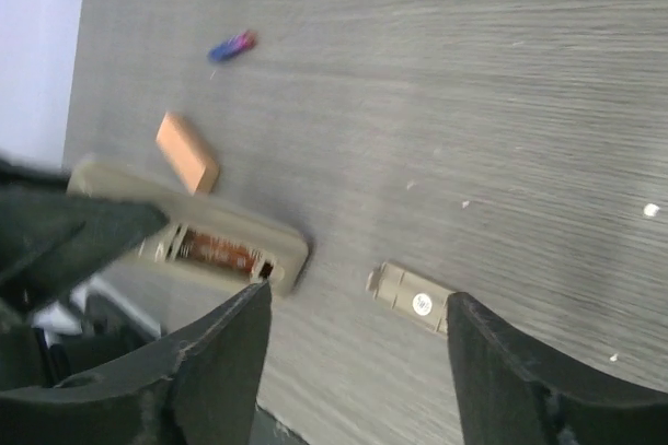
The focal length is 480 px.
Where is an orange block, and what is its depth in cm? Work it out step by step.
Position in the image: (184, 147)
Opposite edges: (171, 164), (204, 141)
Apparent size = sqrt((204 - 171)**2 + (164 - 141)**2) = 40 px
True size ~ 3.3 cm
Depth = focal length * true size / apparent size = 480 * 3.3 / 40 = 39.6 cm
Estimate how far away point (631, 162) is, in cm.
19.2
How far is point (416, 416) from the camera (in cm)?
25.4
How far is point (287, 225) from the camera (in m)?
0.314
